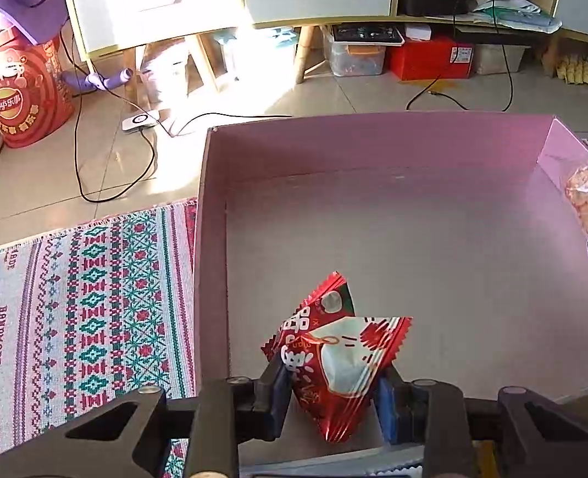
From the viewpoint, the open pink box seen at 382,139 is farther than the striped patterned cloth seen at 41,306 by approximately 5.1 centimetres.
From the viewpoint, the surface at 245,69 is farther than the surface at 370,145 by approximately 79.1 centimetres.
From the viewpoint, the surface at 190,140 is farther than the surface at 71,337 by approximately 69.9 centimetres.
